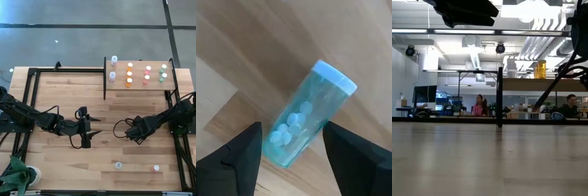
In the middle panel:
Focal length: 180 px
- TCP lateral offset to the green medicine bottle @ (x=311, y=114): 7 mm right
- measured depth of the green medicine bottle @ (x=311, y=114): 96 mm
- vertical aim offset for the green medicine bottle @ (x=311, y=114), gripper frame: 14 mm up
